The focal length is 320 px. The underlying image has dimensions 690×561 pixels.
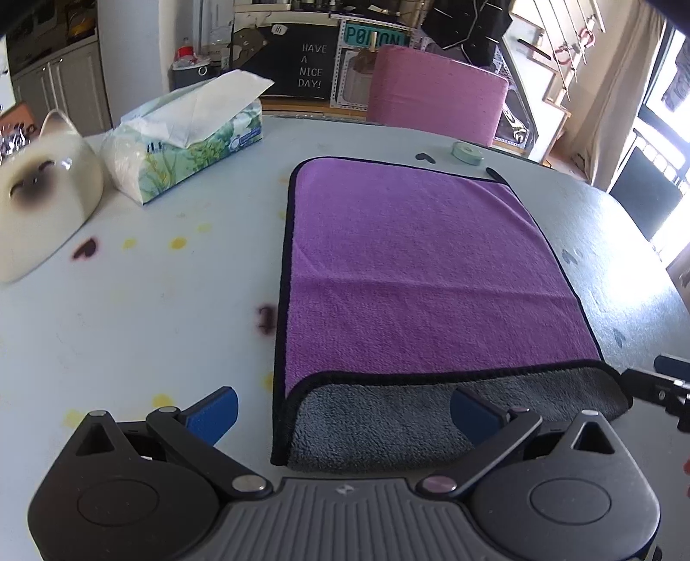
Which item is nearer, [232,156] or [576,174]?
[232,156]

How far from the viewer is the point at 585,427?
7.3cm

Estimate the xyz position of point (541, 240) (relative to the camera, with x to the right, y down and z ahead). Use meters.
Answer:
(0.227, -0.086, 0.315)

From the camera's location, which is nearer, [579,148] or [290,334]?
[290,334]

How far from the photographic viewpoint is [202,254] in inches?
9.40

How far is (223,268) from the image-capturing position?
0.768ft

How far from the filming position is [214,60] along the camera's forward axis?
1.455 metres

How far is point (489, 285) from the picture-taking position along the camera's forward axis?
0.853 feet

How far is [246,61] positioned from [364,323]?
1.955 m

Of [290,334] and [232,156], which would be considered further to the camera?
[232,156]

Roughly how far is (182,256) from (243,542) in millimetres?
238

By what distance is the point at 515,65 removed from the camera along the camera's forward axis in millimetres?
1281

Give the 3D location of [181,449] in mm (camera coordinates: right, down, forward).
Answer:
(-43, 35, 72)

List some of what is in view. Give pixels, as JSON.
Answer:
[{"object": "window", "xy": [672, 86]}]

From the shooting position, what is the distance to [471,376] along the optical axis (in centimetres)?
20.2

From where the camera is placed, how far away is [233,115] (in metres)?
0.269

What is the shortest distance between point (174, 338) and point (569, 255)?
1.388 feet

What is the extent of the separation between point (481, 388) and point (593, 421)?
0.125m
